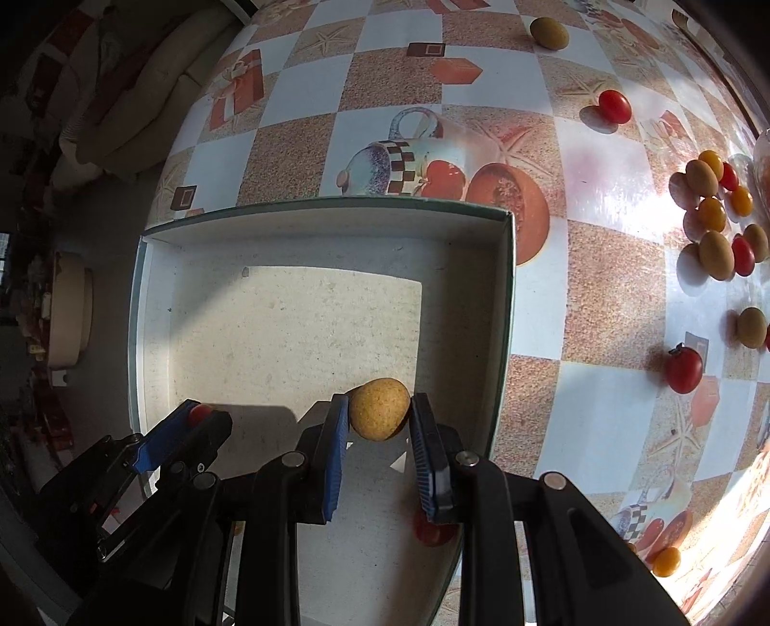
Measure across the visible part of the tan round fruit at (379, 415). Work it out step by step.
True span ≈ 2.7 cm
Edge pixels: (378, 378), (381, 441)
Apparent span = √((381 − 378)² + (441 − 378)²) = 63 px
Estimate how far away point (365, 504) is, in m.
0.133
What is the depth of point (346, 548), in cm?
13.6
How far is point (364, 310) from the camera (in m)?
0.135
